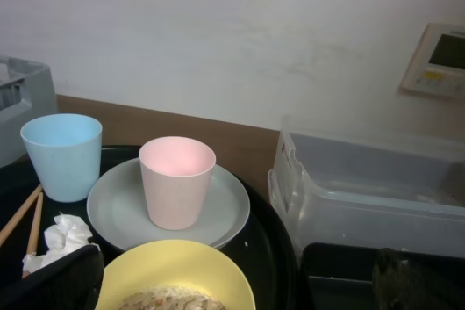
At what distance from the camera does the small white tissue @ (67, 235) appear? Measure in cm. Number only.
24.0

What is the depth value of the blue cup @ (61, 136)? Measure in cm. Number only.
33.8

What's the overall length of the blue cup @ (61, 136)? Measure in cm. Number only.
10.2

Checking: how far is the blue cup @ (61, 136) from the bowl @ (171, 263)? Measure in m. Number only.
0.211

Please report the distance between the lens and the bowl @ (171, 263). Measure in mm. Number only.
251

